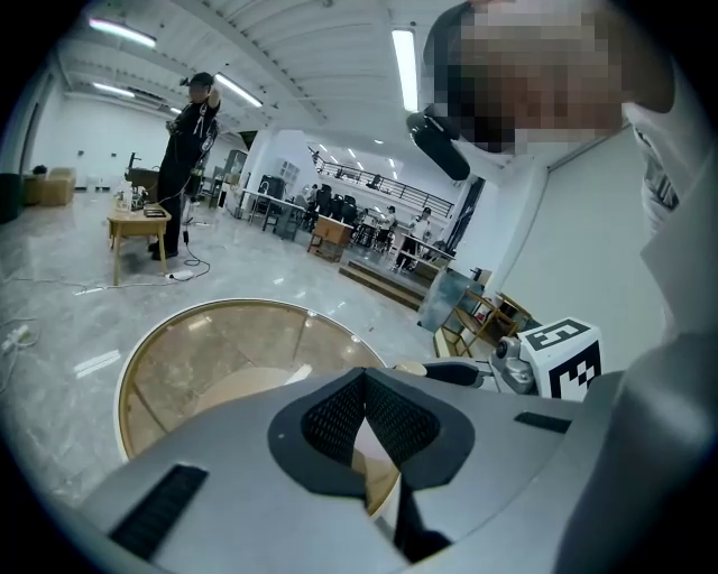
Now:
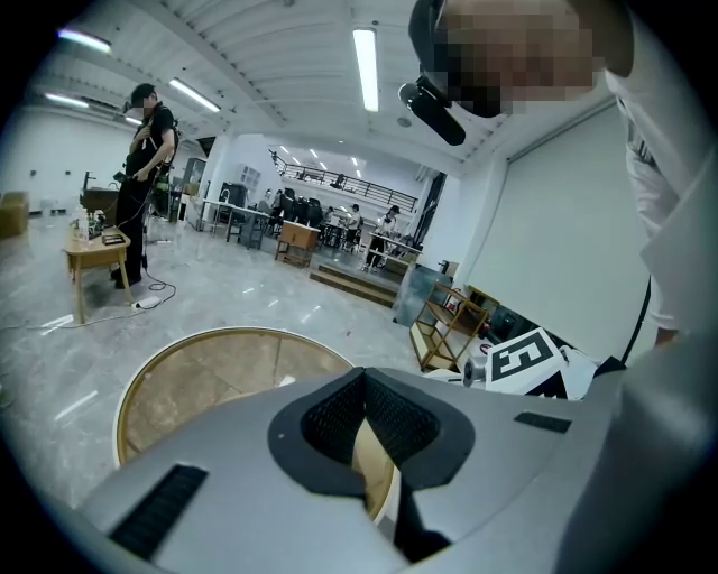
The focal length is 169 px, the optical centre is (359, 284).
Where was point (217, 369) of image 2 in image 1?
[239, 338]
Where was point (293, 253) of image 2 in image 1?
[325, 248]
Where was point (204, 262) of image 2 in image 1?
[240, 247]
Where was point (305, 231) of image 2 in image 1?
[339, 227]
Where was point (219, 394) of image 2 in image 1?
[236, 366]
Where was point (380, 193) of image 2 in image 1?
[416, 196]
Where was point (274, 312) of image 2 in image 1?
[301, 299]
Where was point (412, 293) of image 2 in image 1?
[440, 297]
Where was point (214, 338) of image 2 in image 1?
[240, 309]
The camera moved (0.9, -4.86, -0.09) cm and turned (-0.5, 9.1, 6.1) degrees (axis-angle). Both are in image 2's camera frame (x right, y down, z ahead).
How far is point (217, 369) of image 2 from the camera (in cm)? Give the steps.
Same point in image 1: (239, 338)
Lens distortion: too large to triangulate
Depth by eye ~ 38.4 cm
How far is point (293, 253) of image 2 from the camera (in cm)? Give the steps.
Same point in image 1: (325, 248)
Lens distortion: small
Corrected for the turn = (325, 248) rotated by (0.5, -9.1, -6.1) degrees = (292, 250)
Parallax in y = 250 - 253 = -3 px, too small to triangulate
Depth by eye ~ 321.4 cm
